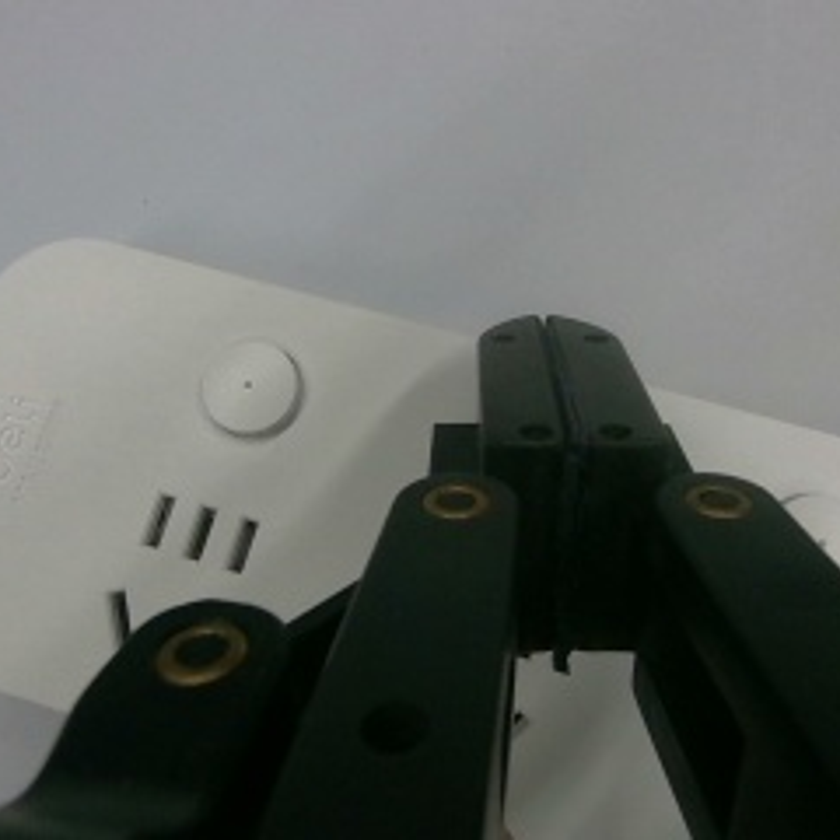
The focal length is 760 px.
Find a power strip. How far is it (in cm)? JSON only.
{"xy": [75, 509], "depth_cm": 11.0}
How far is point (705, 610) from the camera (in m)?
0.065
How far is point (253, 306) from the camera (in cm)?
11.6
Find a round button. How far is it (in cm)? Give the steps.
Location: (250, 383)
Endpoints: (204, 390), (302, 390)
Span in the image = 302 - 204 = 98 px
True span: about 1.4 cm
Depth = focal length * true span / span in the image = 760 * 1.4 / 98 = 10.9 cm
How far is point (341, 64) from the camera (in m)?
0.164
